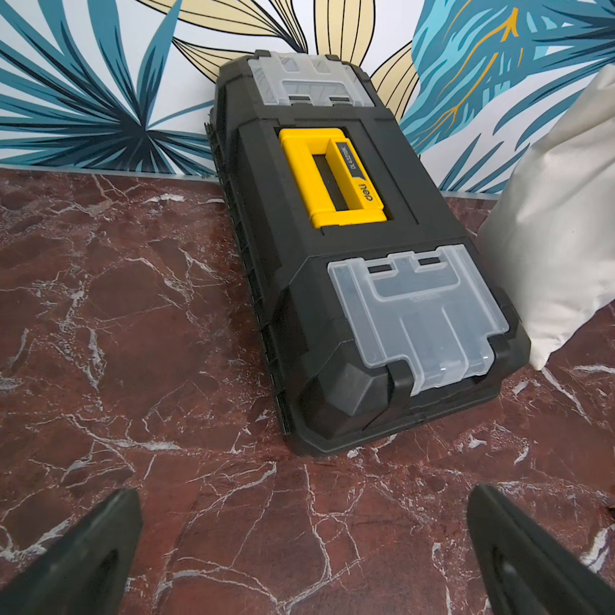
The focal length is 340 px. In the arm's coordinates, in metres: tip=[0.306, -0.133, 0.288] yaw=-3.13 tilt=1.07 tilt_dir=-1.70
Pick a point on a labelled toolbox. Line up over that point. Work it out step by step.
Labelled toolbox: pixel (393, 338)
Where the gripper would land: (231, 534)
Error right in the image ≈ 0.087 m
Error up in the image ≈ 0.105 m
Image right, in the arm's axes = (cos(yaw), sin(yaw)) = (cos(-3.13), sin(-3.13)) = (-1.000, -0.012)
Image up, in the arm's axes = (-sin(yaw), cos(yaw)) = (0.012, -1.000)
Move = error right × image right + error up × image up = 0.087 × (-1.000, -0.012) + 0.105 × (0.012, -1.000) = (-0.086, -0.106) m
Goal = tip + move = (0.306, -0.133) + (-0.086, -0.106) = (0.220, -0.239) m
Distance to move = √((-0.086)² + (-0.106)²) = 0.136 m
Lined up before moving (within 0.02 m)? 0.136 ≥ 0.02, so no
